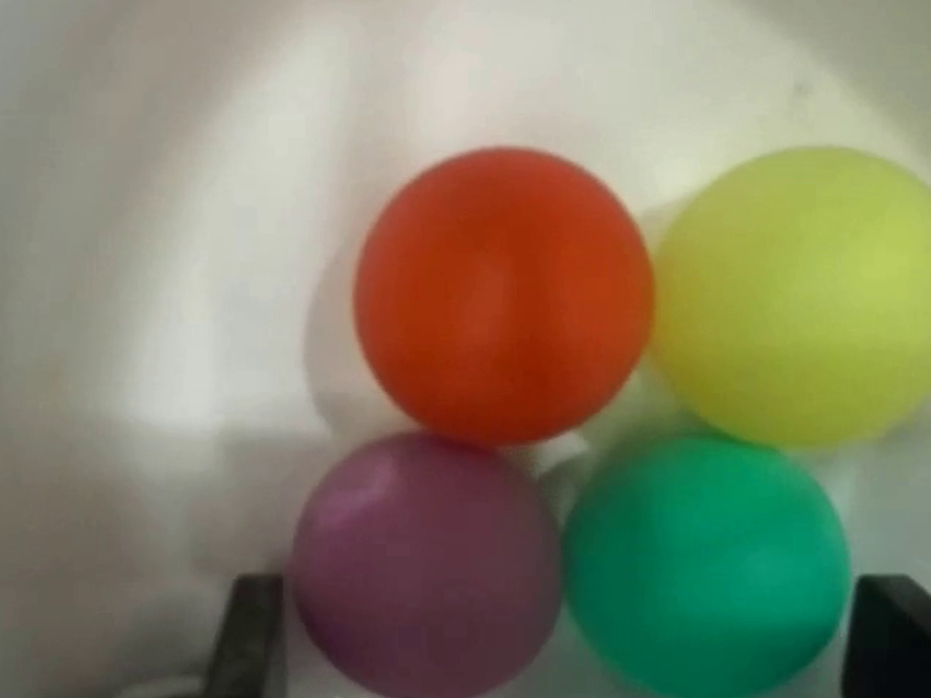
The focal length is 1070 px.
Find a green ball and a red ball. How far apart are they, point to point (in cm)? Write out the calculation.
Green ball: pixel (708, 568), depth ≈ 14.9 cm
Red ball: pixel (504, 298), depth ≈ 13.2 cm
Difference in the image plane ≈ 4.7 cm
Depth difference = 14.9 - 13.2 = 1.7 cm
Total distance = √(difference in the image plane² + depth difference²) = √(4.7² + 1.7²) = 5.0 cm
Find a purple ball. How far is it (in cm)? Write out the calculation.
Position in the image: (427, 568)
Opposite edges: (295, 535), (559, 606)
Size in pixels = √((559 - 295)² + (606 - 535)²) = 273 px
Physical size ≈ 4.0 cm
Distance = focal length · physical size / size in pixels = 1070 · 4.0 / 273 = 15.7 cm
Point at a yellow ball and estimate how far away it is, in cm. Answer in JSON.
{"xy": [814, 298], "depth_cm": 13.6}
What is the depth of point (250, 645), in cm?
13.4
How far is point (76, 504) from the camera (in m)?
0.15
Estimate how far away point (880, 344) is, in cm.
13.6
